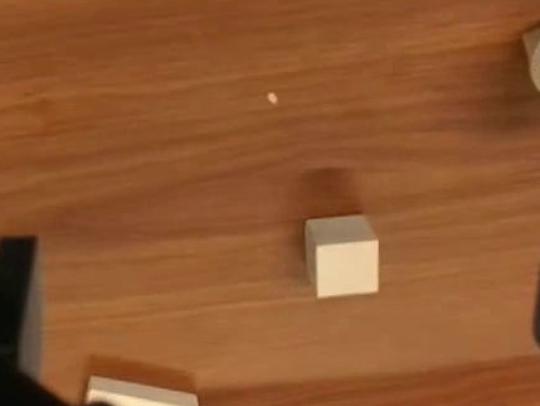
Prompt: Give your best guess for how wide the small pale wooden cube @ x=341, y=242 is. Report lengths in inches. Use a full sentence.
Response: The breadth of the small pale wooden cube @ x=341, y=242 is about 1.4 in.

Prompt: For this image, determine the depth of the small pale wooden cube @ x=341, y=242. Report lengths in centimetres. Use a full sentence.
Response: The small pale wooden cube @ x=341, y=242 sits 45.9 cm from the camera.

